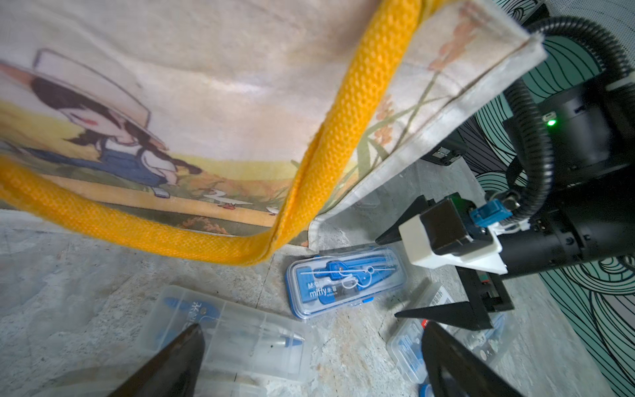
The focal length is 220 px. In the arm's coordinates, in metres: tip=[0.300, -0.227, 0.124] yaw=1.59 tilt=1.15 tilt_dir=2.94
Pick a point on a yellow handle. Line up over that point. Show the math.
Yellow handle: at (343, 120)
Where the gripper would land: (252, 350)
Gap right in the image ≈ -0.021 m, after correcting for the viewing angle (in raw pixels, the point is right of the landing spot)
Gap up in the image ≈ 0.042 m
Image right, in the arm's axes = (cos(yaw), sin(yaw)) = (cos(1.59), sin(1.59)) = (-0.019, 1.000)
Image up, in the arm's axes = (-sin(yaw), cos(yaw)) = (-1.000, -0.019)
Move = gap right × image right + gap up × image up = -0.021 × (-0.019, 1.000) + 0.042 × (-1.000, -0.019) = (-0.042, -0.022) m
Target = tip + move = (0.300, -0.227) + (-0.042, -0.022) = (0.258, -0.249) m
Length of the move = √((-0.042)² + (-0.022)²) = 0.047 m
Lined up to begin with (within 0.02 m)? 0.047 ≥ 0.02, so no
